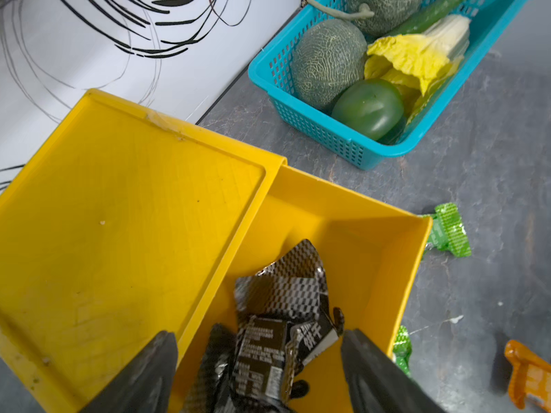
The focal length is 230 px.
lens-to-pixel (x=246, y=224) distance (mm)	142
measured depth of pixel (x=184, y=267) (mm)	137
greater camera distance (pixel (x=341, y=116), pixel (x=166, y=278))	pixel (x=341, y=116)
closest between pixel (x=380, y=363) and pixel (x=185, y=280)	pixel (x=380, y=363)
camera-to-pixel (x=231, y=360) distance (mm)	161
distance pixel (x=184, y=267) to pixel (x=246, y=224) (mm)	45
